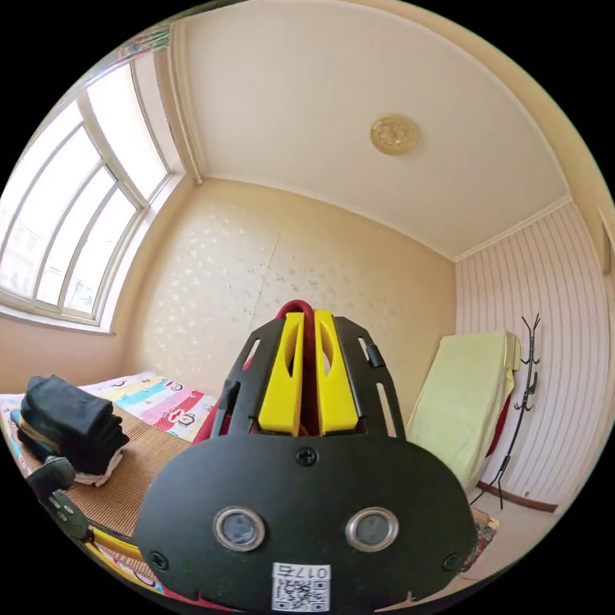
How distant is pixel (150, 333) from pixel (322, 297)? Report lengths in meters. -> The distance from pixel (322, 297) to pixel (150, 333) is 1.805m.
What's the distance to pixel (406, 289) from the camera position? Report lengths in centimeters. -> Pixel (406, 289) sits 177.3cm from the camera.
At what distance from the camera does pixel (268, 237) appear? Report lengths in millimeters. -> From where the picture was taken, pixel (268, 237) is about 1691mm away.
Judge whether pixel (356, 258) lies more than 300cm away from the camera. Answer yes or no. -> no
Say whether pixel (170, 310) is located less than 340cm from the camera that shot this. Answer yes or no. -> yes
